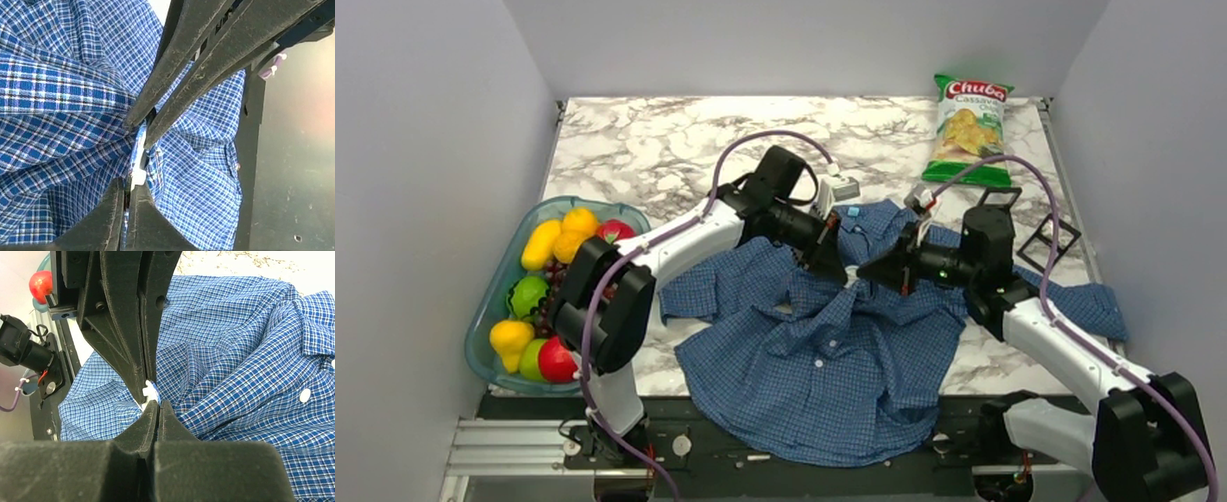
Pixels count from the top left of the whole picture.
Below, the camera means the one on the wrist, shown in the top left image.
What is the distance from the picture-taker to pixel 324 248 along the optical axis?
596 millimetres

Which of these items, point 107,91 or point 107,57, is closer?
point 107,91

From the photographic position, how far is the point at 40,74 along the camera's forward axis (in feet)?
0.452

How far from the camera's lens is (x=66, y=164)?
16.8 centimetres

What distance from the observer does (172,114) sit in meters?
0.128

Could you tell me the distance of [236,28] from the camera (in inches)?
4.34

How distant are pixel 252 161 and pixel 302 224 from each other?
0.173 meters

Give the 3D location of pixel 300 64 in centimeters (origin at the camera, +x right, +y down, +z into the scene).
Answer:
(22.4, -10.3, 59.0)

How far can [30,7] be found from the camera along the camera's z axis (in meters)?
0.251

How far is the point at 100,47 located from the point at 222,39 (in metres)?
0.197

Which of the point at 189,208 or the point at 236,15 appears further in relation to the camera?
the point at 189,208

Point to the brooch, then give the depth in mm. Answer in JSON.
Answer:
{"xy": [139, 164], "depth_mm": 131}

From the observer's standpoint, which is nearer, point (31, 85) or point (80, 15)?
point (31, 85)

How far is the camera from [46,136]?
0.149 m

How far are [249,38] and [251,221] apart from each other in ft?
1.255

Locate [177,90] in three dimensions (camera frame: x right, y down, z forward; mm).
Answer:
(3, -13, 125)

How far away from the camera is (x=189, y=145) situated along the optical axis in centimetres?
34.0
